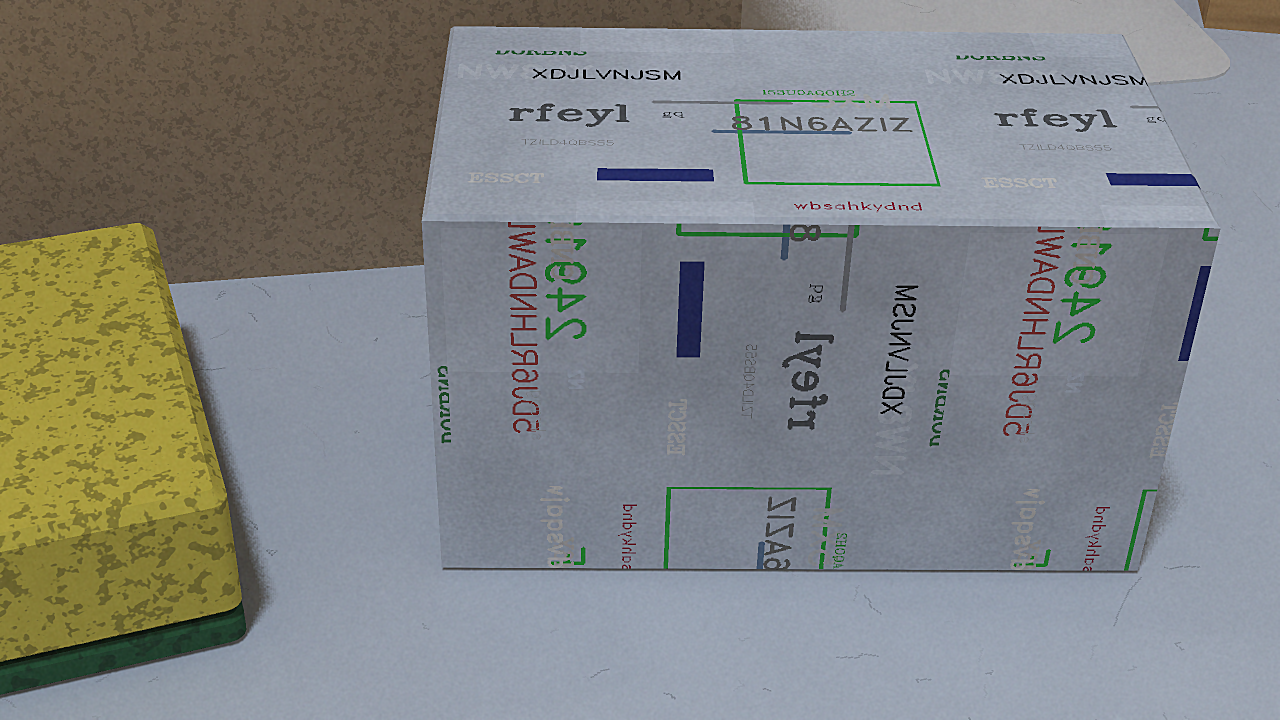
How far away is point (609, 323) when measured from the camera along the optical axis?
0.289m

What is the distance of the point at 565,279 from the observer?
0.932 ft

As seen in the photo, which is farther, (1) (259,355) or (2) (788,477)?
(1) (259,355)

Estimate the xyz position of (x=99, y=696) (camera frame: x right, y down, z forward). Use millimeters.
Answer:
(-86, 53, 294)

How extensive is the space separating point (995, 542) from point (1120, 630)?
0.99 inches

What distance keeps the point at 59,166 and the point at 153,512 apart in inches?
4.43

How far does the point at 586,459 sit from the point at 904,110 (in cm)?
7.8

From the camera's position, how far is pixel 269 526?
32.8 cm

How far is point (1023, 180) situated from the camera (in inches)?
11.38

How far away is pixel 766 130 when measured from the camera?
300 millimetres

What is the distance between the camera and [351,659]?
0.990 ft

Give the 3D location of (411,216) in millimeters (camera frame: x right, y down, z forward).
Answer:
(-48, -30, 389)

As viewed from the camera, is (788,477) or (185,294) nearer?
(788,477)

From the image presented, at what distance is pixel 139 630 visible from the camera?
29.6cm

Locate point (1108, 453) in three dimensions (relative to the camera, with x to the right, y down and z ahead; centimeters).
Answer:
(7.7, 1.5, 30.6)

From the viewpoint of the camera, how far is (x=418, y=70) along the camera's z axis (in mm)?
369

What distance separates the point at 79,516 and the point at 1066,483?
0.522 feet

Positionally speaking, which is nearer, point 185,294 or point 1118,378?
point 1118,378

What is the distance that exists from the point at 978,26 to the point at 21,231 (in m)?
0.254

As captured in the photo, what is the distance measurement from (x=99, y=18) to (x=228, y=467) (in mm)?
90

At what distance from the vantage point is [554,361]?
11.54 inches
